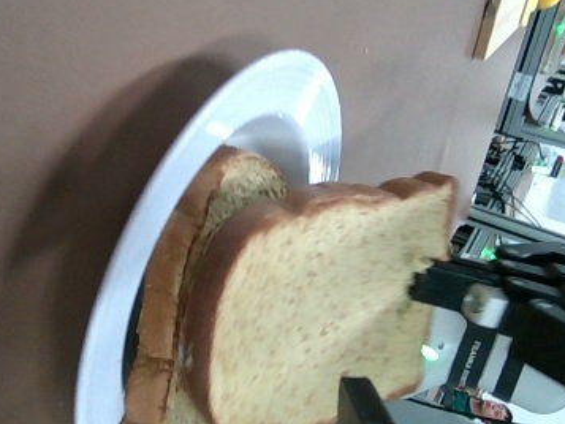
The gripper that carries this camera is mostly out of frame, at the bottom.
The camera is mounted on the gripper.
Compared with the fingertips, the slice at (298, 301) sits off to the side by six centimetres to the right.
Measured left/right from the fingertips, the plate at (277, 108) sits five centimetres to the right.
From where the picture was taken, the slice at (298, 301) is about twenty-seven centimetres away.
